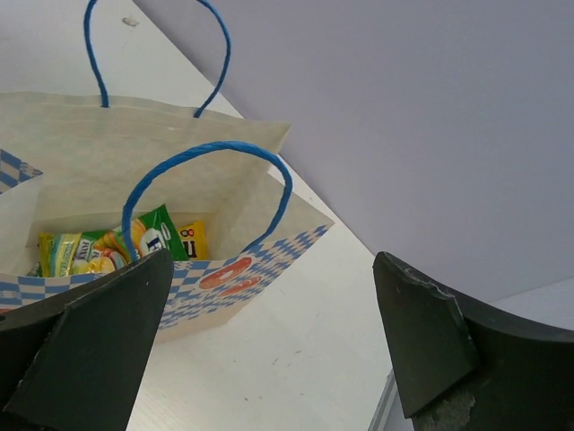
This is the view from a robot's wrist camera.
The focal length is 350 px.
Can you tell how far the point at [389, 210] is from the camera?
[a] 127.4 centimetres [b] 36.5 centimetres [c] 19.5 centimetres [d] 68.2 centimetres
d

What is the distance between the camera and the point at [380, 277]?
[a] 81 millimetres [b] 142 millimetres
b

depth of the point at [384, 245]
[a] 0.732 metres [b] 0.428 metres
a

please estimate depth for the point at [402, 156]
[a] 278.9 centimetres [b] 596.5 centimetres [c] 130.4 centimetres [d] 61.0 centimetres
d

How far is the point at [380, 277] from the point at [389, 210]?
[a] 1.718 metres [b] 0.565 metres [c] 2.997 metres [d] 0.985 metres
b

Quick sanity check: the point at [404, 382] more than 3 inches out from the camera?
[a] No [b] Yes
b

